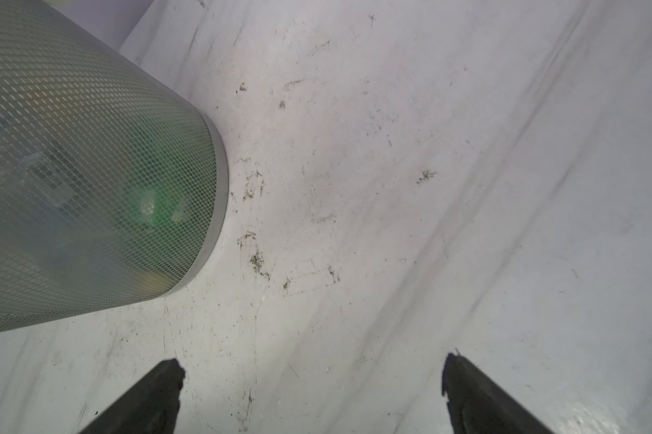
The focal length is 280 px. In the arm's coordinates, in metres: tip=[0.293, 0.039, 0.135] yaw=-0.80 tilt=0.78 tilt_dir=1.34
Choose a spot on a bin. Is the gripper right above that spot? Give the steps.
Bin: pixel (65, 165)
Going straight down, the gripper lands at: (390, 317)
Error right in the image ≈ -0.151 m
Error up in the image ≈ 0.085 m
Image right, in the arm's axes = (cos(yaw), sin(yaw)) = (cos(-0.80), sin(-0.80)) = (0.697, -0.717)
Image up, in the arm's axes = (-sin(yaw), cos(yaw)) = (0.717, 0.697)
Move = error right * image right + error up * image up = -0.151 * (0.697, -0.717) + 0.085 * (0.717, 0.697) = (-0.044, 0.168) m
Target = tip + move = (0.293, 0.039) + (-0.044, 0.168) = (0.249, 0.207) m
Distance to move = sqrt((-0.044)^2 + 0.168^2) = 0.174 m
Lined up (within 0.02 m)? 0.174 >= 0.02, so no
